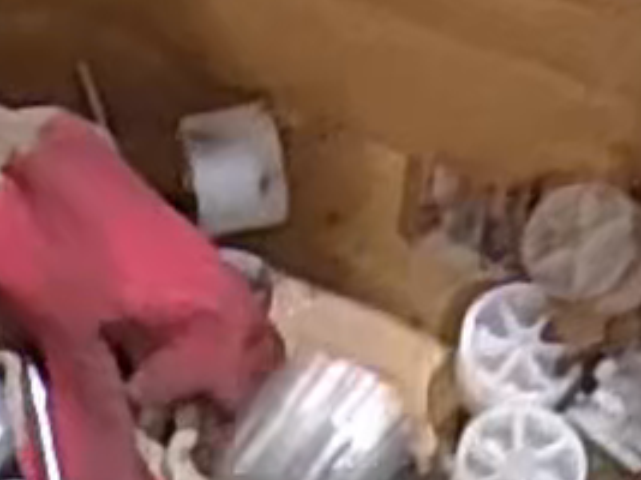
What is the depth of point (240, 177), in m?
0.533
